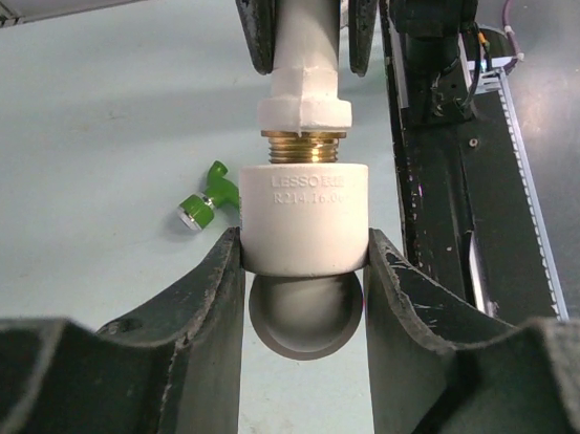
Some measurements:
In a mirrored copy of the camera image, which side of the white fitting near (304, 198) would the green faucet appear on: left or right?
right
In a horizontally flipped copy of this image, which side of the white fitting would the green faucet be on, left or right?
right
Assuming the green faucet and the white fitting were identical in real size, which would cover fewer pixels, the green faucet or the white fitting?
the green faucet
